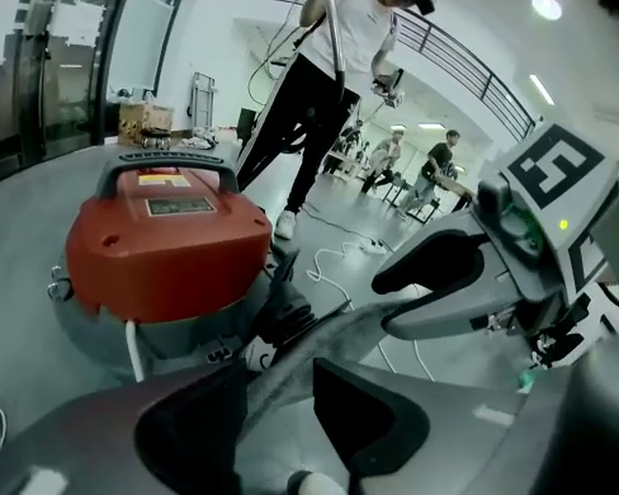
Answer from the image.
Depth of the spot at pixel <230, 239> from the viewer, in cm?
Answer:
Somewhere near 12.9 centimeters.
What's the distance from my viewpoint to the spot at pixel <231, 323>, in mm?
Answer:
I'd say 165 millimeters.
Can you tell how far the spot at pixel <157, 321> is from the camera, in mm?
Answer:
Looks like 107 millimeters.
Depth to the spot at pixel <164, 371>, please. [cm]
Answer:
It's 12.0 centimeters away.
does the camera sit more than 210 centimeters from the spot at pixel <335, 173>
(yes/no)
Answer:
Yes.
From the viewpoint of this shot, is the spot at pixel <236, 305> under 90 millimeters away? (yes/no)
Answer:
No.
